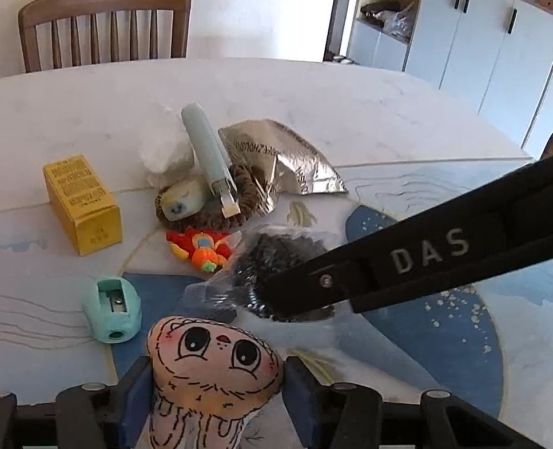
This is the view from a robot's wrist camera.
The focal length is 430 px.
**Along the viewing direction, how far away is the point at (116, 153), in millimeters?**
344 millimeters

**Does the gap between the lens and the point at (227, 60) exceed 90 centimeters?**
No

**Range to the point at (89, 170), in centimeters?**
26.6 centimeters

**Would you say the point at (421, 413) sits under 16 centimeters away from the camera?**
Yes

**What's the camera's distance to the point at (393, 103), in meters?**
0.544 meters

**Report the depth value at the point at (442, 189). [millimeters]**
389 millimeters

